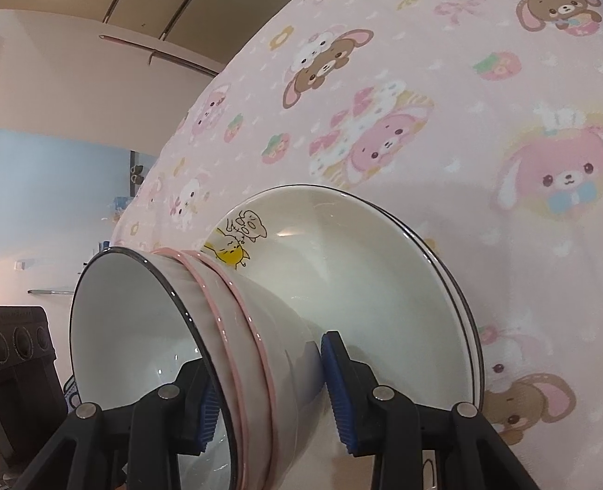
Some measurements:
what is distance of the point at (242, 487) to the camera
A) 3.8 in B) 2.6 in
B) 2.6 in
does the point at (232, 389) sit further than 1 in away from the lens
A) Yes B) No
A) Yes
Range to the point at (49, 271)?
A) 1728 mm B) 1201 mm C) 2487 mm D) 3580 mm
A) 1728 mm
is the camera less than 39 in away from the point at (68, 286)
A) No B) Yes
A) No
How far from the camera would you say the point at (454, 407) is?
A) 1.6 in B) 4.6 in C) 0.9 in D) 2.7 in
D) 2.7 in
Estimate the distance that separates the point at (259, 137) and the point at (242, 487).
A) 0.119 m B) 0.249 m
B) 0.249 m
